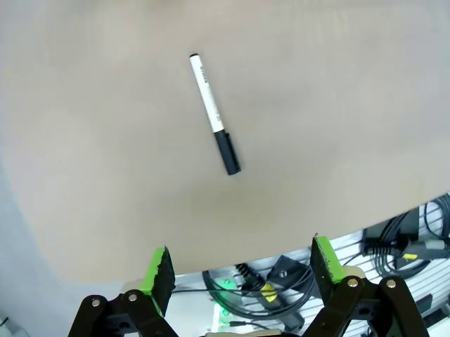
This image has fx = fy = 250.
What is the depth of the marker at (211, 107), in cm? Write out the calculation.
True size ≈ 13.9 cm
Edge pixels: (193, 54), (235, 174)
Size in the image = √((235 - 193)² + (174 - 54)²) = 127 px
Distance from the camera = focal length · true size / size in the image = 250 · 13.9 / 127 = 27.4 cm
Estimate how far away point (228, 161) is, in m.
0.28
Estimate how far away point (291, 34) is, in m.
0.24
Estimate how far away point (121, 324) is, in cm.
9.3
